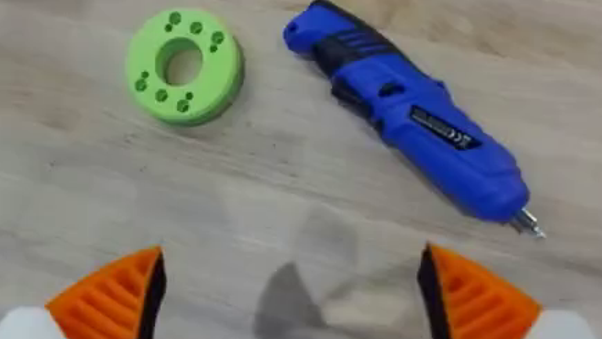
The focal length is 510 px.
- depth to the blue screwdriver at 389,92: 34.0cm
- depth to the green round disc at 180,29: 38.5cm
- the green round disc at 180,29 width estimate: 9.2cm
- d(the green round disc at 180,29, the blue screwdriver at 389,92): 16.7cm
